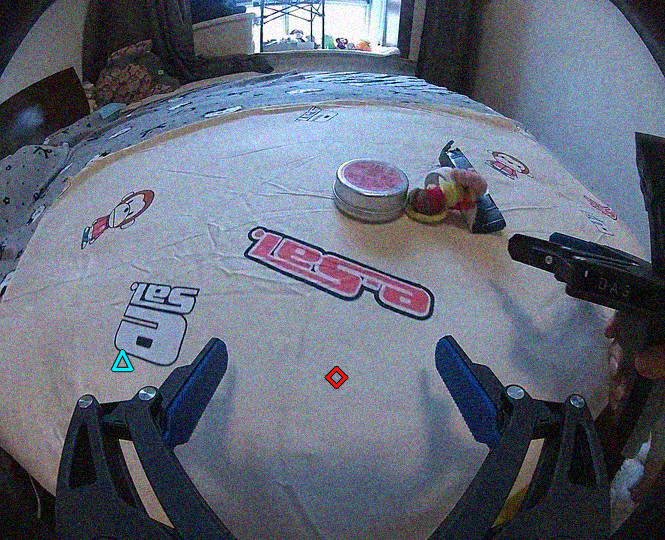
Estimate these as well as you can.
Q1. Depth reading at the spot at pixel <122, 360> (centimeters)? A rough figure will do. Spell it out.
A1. Twelve centimetres

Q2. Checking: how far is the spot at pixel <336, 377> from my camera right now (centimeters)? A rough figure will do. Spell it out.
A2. Thirteen centimetres

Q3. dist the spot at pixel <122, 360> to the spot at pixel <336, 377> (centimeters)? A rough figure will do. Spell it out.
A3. Fourteen centimetres

